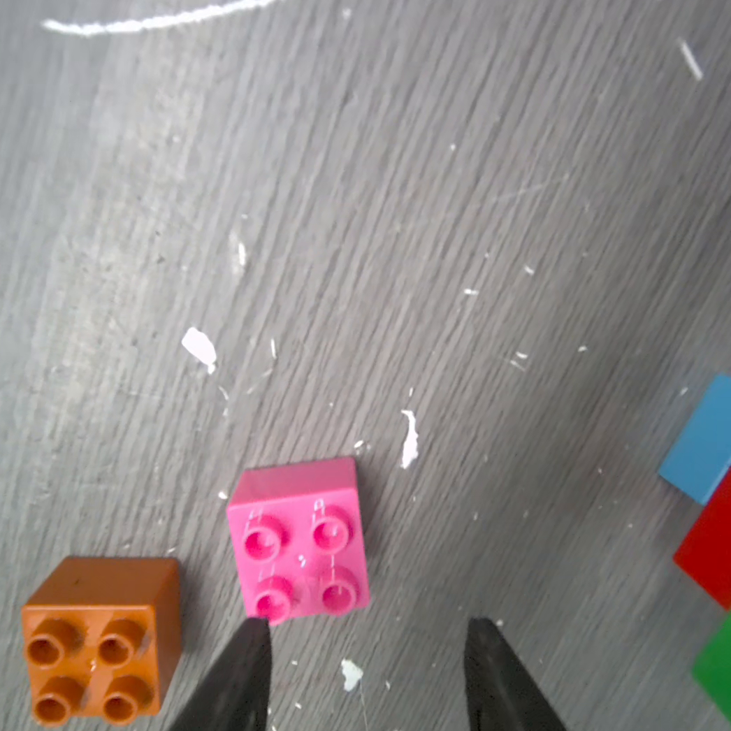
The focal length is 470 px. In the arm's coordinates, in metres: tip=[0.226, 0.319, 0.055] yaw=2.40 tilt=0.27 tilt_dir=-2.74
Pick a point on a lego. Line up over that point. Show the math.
Lego: at (297, 537)
Spot straight below the gripper: (372, 528)
Gap right in the image ~ -0.019 m
Gap up in the image ~ 0.009 m
Image right, in the arm's axes = (cos(yaw), sin(yaw)) = (cos(2.40), sin(2.40)) = (-0.737, 0.675)
Image up, in the arm's axes = (-sin(yaw), cos(yaw)) = (-0.675, -0.737)
Move = gap right * image right + gap up * image up = -0.019 * (-0.737, 0.675) + 0.009 * (-0.675, -0.737) = (0.008, -0.019) m
New position = tip + move = (0.226, 0.319) + (0.008, -0.019) = (0.234, 0.300) m
Distance to move = sqrt(0.008**2 + (-0.019)**2) = 0.021 m
Lined up before the move (within 0.02 m)? 0.021 >= 0.02, so no
